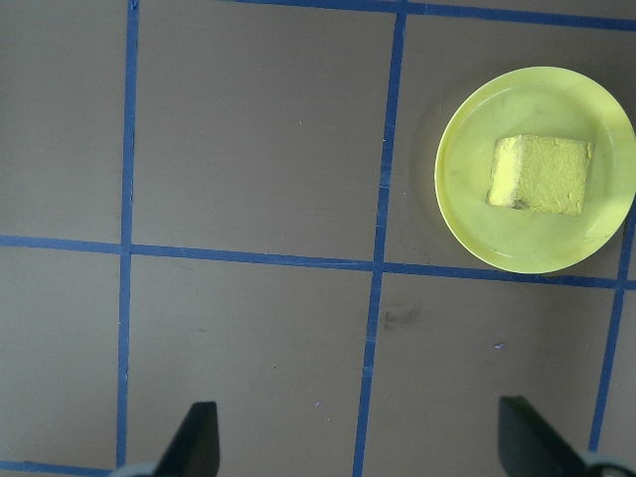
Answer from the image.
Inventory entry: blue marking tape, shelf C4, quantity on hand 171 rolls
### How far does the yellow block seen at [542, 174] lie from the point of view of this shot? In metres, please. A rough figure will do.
The distance between the camera and the yellow block seen at [542, 174] comes out to 0.37 metres.

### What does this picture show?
A yellow block sits on a round yellow plate on a grey-brown surface marked with blue lines, with two dark gripper fingers at the bottom edge.

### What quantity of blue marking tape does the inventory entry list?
171 rolls

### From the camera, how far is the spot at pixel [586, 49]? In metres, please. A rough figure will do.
The z-distance from the camera to the spot at pixel [586, 49] is 0.42 metres.

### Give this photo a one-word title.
Grid

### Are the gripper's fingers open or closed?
The gripper's fingers are open, with a wide gap between them.

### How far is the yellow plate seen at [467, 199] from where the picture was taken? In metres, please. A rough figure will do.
Measured from the camera, the yellow plate seen at [467, 199] is 0.43 metres away.

